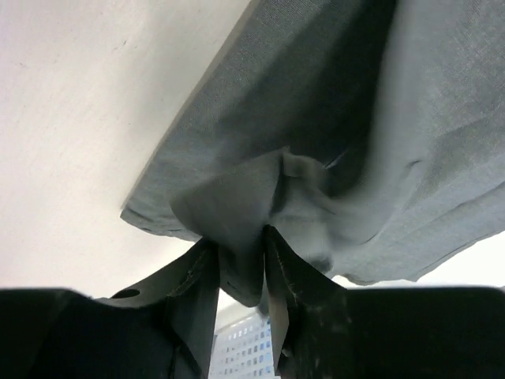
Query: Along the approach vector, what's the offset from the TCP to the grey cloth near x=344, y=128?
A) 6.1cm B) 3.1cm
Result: A
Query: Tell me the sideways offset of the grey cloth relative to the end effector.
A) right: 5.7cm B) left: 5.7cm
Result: A
